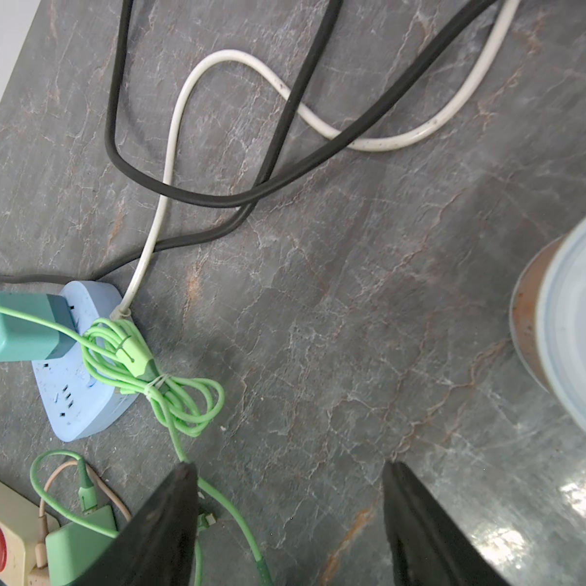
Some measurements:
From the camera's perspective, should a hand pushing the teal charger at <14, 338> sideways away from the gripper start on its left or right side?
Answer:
Right
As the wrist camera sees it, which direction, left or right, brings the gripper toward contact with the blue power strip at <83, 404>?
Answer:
Left
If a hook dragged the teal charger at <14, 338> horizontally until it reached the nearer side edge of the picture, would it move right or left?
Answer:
Left
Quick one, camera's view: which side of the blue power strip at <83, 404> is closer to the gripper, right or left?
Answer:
Right
